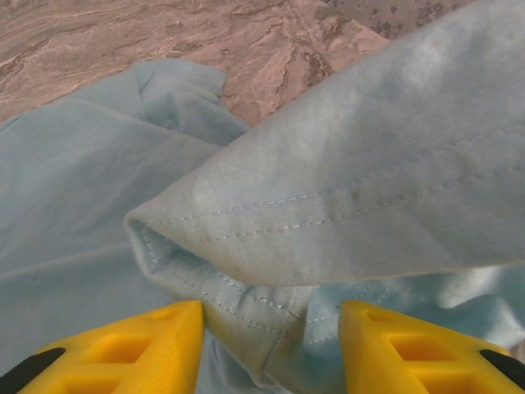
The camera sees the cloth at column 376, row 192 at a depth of 70 mm.
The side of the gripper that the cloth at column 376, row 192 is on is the right.
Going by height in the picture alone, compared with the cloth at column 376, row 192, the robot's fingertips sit lower.
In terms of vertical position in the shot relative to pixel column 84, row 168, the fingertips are further down.
